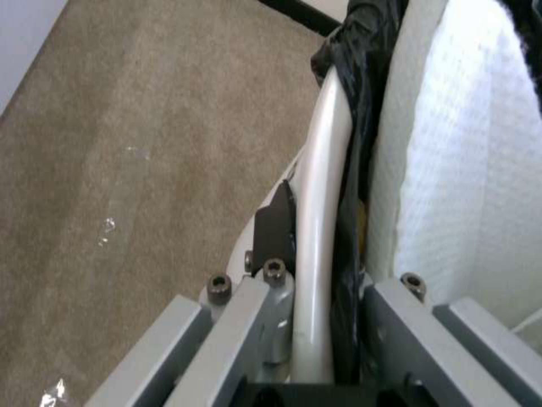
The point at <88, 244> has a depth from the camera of 18.4in.
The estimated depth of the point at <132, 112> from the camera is 23.0in.
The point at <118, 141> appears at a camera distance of 21.7in.
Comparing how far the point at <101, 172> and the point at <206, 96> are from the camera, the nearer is the point at <101, 172>.
